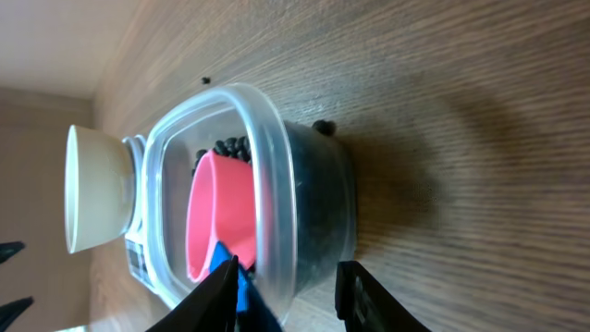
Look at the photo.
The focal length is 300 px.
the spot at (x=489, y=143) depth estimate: 11.8 centimetres
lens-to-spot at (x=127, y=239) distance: 48.1 centimetres
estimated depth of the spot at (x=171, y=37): 39.9 centimetres
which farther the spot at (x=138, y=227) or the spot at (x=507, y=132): the spot at (x=138, y=227)
